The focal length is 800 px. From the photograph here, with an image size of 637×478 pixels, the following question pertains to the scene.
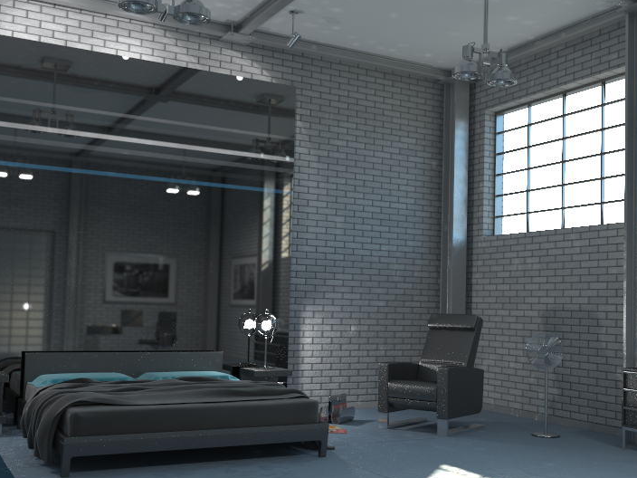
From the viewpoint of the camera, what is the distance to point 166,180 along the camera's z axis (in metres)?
8.02

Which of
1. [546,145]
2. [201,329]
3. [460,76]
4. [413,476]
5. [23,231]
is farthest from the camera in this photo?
[546,145]

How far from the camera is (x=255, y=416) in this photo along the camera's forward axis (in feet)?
19.1

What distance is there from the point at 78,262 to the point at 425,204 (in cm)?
410

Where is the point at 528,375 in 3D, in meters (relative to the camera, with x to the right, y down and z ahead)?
(2.26, 1.46, 8.47)

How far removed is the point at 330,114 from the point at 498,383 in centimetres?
356

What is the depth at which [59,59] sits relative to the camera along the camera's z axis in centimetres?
763

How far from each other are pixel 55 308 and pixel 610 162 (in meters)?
5.52

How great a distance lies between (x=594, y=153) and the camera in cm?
812

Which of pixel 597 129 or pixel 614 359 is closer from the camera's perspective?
pixel 614 359

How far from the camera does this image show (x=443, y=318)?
804 cm

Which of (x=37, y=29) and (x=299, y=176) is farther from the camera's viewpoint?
(x=299, y=176)

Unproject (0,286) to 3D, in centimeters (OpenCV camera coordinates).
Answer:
(-282, 43, 727)

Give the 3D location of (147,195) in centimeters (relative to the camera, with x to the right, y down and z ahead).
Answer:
(-166, -42, 793)

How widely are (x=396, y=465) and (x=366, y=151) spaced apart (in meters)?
4.40

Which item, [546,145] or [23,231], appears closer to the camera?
[23,231]

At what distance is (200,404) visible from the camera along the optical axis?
5719 millimetres

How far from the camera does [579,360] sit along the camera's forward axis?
7829 millimetres

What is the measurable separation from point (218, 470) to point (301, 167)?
416 cm

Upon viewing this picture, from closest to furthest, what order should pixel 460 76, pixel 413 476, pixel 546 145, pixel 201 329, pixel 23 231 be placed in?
pixel 413 476 < pixel 460 76 < pixel 23 231 < pixel 201 329 < pixel 546 145

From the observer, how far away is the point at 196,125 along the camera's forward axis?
8198mm

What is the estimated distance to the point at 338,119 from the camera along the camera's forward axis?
9.12m

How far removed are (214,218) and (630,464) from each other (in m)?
4.54
